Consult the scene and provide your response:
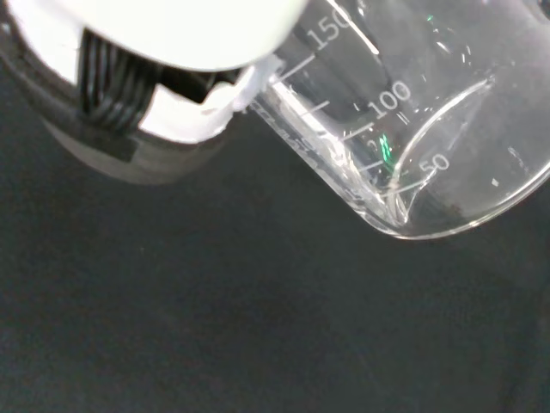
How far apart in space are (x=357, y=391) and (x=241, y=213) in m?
0.098

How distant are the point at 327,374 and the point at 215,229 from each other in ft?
0.276

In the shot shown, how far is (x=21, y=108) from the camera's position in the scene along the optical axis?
0.225 m

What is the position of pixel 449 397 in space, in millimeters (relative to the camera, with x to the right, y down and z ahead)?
(83, 92, 255)

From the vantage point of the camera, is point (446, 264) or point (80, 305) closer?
point (80, 305)

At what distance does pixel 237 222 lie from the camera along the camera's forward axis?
242 mm

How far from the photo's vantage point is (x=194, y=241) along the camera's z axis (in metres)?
0.235

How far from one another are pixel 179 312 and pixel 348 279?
3.19 inches

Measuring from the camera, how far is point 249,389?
0.231m

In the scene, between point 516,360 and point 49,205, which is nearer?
point 49,205

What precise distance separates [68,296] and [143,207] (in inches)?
1.87

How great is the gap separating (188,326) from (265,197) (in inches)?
2.68

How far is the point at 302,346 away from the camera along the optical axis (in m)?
0.240

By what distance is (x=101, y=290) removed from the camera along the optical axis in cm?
22.1

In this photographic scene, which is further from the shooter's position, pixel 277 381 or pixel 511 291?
pixel 511 291

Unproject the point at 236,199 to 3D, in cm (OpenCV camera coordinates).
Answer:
(-1.9, -0.4, 24.4)

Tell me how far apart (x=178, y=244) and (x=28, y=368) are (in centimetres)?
7.6

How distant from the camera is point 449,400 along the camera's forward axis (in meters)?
0.255

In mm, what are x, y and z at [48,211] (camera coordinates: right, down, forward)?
(-96, 2, 221)

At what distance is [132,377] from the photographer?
0.718 feet

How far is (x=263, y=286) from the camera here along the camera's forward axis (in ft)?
0.788
